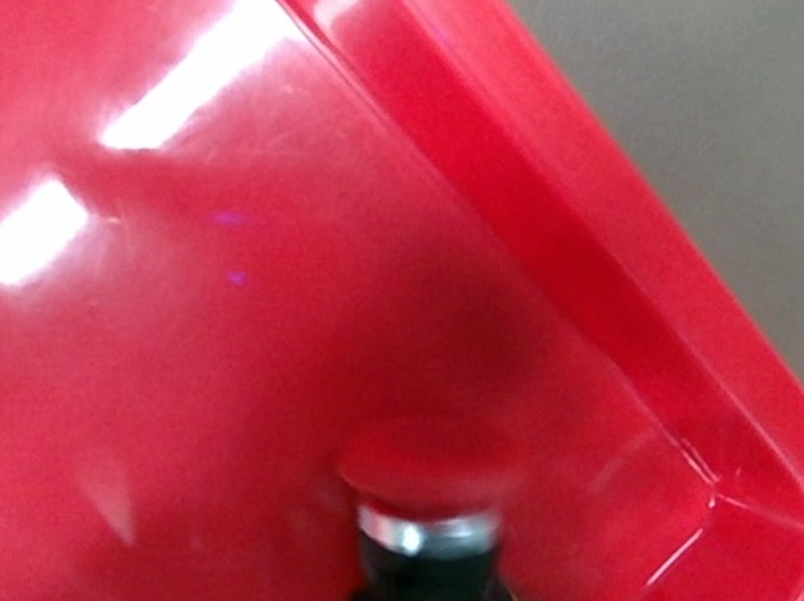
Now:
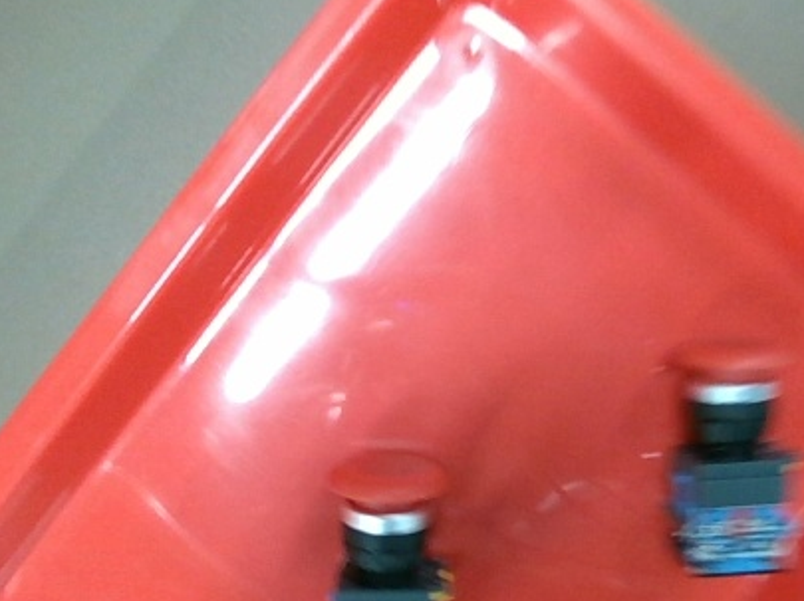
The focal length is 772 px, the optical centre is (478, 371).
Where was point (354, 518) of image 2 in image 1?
out of view
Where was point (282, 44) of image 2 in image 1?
out of view
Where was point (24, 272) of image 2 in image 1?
out of view
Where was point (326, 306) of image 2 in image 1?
out of view
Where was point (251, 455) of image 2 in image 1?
out of view
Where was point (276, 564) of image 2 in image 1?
out of view
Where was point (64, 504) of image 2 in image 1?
out of view
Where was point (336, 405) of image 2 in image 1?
out of view
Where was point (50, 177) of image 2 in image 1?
out of view
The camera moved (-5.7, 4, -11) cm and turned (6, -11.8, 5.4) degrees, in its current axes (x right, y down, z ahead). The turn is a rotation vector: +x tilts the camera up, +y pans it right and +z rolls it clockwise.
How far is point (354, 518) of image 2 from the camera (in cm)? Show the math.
Same point in image 1: out of view, so can't triangulate
Depth by eye ≈ 24.4 cm
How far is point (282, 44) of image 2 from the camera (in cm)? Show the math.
Same point in image 1: out of view, so can't triangulate
Depth by eye ≈ 25.4 cm
